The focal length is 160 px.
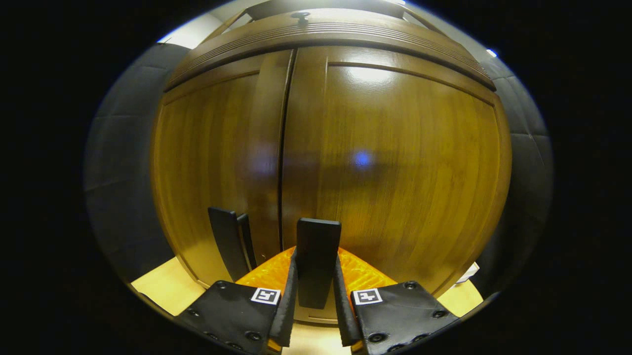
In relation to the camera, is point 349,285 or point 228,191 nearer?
point 349,285

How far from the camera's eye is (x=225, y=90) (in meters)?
0.123

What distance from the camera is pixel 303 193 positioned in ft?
0.455

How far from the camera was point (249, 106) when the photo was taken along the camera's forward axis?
123 mm

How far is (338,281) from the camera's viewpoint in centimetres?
7.8

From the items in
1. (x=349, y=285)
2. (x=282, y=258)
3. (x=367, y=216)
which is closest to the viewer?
(x=349, y=285)

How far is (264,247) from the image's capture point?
0.505 feet

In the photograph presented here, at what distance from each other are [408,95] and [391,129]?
49mm

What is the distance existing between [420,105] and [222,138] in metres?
0.202

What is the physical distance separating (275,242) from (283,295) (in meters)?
0.092

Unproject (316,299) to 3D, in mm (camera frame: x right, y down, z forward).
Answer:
(-1, 131, 113)

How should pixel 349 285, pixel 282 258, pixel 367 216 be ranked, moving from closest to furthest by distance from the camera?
pixel 349 285, pixel 282 258, pixel 367 216

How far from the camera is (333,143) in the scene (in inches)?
5.14

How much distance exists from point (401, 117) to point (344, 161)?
75 mm

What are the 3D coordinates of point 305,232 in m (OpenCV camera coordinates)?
(-0.008, 0.042, 0.109)

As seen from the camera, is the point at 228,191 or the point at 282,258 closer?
the point at 282,258

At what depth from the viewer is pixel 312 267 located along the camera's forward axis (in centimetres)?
10.7

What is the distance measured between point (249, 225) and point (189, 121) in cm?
16.3

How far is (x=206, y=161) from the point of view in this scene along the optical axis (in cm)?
14.2

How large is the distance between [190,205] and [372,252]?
23.9 centimetres

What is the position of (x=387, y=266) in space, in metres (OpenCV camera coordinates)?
(0.082, 0.113, 0.147)

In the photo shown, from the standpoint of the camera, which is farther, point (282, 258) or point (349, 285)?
point (282, 258)

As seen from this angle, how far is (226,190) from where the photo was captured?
0.493 feet
